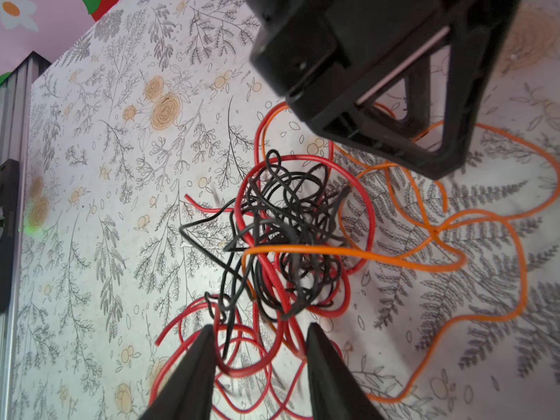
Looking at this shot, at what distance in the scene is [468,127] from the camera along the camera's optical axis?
10.3cm

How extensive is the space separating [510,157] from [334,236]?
99mm

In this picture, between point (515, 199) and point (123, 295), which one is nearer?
point (515, 199)

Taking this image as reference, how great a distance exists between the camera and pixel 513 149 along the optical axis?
5.32 inches

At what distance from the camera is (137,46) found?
0.910 feet

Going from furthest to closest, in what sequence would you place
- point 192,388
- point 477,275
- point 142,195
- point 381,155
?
point 142,195, point 477,275, point 381,155, point 192,388

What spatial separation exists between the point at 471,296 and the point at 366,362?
6.0 centimetres

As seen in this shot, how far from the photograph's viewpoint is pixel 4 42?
352mm

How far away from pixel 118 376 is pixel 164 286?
72mm

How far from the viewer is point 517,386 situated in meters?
0.11

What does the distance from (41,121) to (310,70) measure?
0.45m

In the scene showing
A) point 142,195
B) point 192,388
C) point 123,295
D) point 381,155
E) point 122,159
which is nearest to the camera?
point 192,388

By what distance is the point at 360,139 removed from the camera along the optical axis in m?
0.09

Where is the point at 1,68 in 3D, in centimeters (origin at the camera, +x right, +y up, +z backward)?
(-50.1, 23.8, -37.6)

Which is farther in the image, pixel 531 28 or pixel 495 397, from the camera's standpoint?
pixel 531 28

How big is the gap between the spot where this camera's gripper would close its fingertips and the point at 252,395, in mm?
76

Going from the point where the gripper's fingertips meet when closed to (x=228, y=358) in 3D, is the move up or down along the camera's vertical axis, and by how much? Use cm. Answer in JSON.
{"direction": "down", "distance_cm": 4.2}

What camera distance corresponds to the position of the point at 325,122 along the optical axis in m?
0.08

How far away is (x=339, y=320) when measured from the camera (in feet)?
0.46

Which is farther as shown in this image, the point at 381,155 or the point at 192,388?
the point at 381,155

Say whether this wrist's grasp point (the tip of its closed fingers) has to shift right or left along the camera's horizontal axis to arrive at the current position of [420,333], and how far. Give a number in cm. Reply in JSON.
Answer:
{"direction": "right", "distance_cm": 8.0}

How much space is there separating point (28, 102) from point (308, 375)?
1.760ft

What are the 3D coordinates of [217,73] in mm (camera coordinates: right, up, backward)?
(-61, 123, -220)

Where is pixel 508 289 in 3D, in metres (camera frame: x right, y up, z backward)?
(0.108, -0.035, -0.123)

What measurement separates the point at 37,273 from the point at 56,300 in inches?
2.00

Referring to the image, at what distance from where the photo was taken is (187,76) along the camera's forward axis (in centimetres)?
23.3

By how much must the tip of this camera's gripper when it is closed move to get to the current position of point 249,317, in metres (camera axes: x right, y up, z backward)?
(-0.012, -0.018, -0.061)
